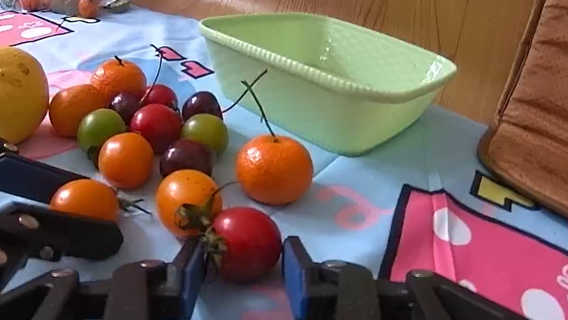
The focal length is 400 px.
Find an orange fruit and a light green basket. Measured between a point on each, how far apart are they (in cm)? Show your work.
Orange fruit: pixel (272, 166), depth ≈ 19.3 cm
Light green basket: pixel (345, 86), depth ≈ 21.9 cm
Difference across the image ≈ 6.2 cm
Depth difference = 21.9 - 19.3 = 2.6 cm
Distance = sqrt(difference across the image^2 + depth difference^2) = sqrt(6.2^2 + 2.6^2) = 6.7 cm
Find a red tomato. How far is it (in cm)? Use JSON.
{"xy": [249, 234], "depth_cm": 13.9}
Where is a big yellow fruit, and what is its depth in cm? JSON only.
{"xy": [0, 83], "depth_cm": 20.4}
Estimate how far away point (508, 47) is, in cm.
33.4
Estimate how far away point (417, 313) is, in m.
0.08
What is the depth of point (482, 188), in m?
0.24
